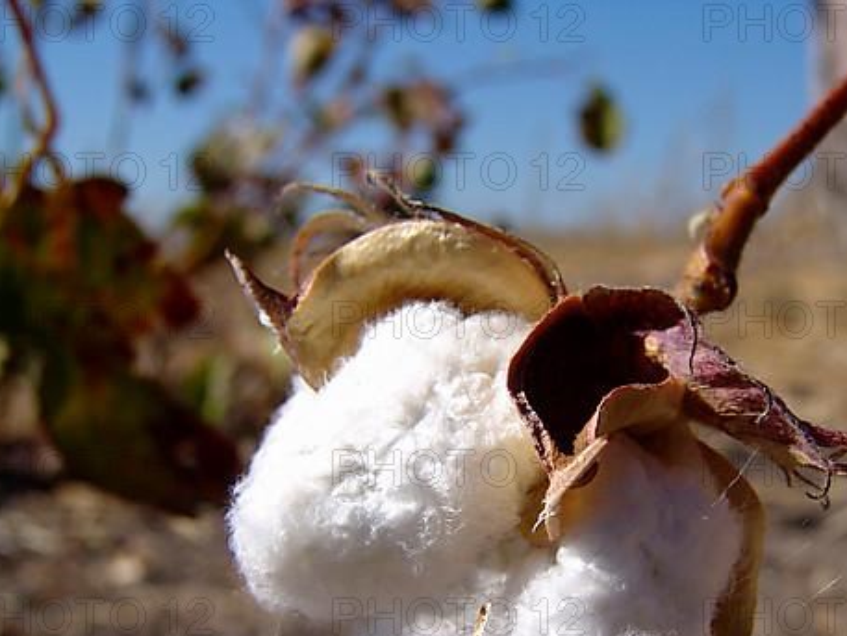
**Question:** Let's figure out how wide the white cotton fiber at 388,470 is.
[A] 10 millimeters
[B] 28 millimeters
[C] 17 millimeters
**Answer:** B

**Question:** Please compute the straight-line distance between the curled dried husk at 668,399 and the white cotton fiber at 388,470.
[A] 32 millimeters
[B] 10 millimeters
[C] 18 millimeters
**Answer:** A

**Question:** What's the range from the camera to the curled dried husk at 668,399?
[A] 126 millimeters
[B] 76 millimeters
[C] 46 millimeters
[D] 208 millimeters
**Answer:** D

